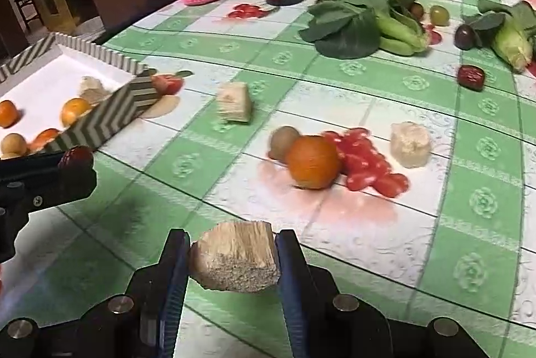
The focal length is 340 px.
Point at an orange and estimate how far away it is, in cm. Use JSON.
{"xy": [311, 158], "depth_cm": 18.2}
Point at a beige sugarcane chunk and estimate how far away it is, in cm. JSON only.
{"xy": [231, 256], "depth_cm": 10.2}
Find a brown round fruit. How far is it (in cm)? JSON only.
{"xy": [5, 113], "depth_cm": 31.0}
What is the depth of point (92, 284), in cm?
17.8
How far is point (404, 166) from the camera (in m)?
0.194
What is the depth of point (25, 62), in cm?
37.8
